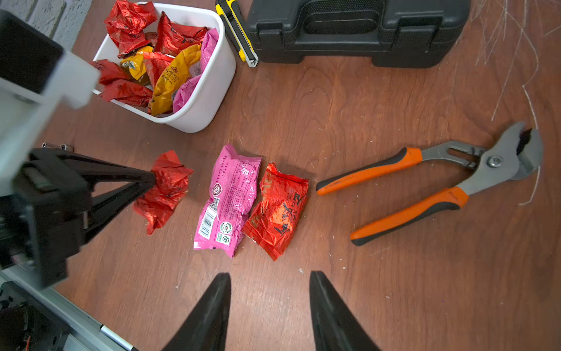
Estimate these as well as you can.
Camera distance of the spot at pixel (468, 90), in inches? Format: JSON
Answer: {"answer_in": 8.4}
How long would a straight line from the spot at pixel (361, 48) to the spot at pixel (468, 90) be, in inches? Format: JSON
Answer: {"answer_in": 4.8}
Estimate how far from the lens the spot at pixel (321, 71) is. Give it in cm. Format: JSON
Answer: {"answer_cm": 26.9}
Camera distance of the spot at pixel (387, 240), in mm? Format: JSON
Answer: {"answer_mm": 204}
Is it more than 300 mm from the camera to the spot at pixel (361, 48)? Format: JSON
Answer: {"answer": false}
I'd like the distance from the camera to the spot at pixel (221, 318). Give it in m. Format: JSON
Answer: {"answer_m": 0.080}
